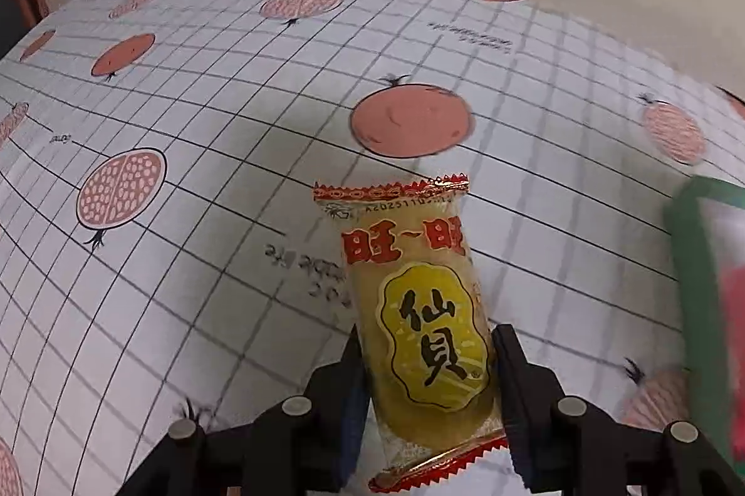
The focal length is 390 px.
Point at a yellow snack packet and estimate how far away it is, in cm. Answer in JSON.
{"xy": [408, 265], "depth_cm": 10.3}
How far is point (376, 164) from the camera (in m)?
0.194
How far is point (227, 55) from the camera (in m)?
0.234
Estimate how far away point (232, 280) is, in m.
0.156
